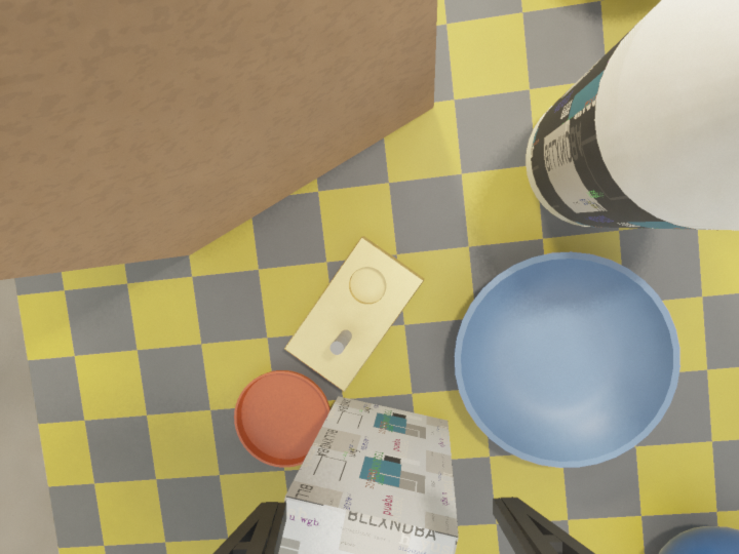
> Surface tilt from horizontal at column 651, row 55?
approx. 63 degrees
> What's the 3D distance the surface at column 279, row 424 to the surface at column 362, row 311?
approx. 3 in
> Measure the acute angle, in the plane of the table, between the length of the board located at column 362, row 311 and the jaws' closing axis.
approx. 55 degrees
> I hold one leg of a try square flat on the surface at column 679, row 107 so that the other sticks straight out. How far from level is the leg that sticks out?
approx. 27 degrees
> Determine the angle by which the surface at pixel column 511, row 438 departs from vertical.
approx. 30 degrees
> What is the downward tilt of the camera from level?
approx. 82 degrees
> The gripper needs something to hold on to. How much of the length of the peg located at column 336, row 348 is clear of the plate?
approx. 1 in
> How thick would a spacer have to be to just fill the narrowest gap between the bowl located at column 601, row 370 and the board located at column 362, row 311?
approx. 1 in
